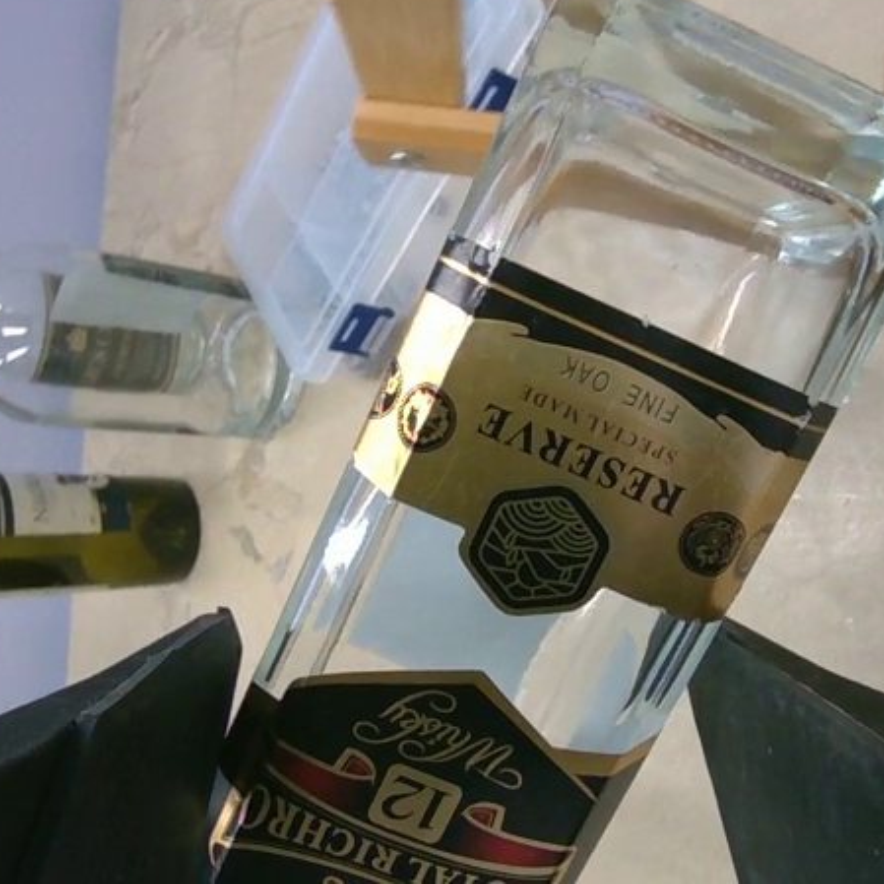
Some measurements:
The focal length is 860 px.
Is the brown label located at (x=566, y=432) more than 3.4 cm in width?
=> yes
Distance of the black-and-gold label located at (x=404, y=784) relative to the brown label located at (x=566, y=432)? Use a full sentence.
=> As the crow flies, the brown label located at (x=566, y=432) to the black-and-gold label located at (x=404, y=784) is 5.2 cm.
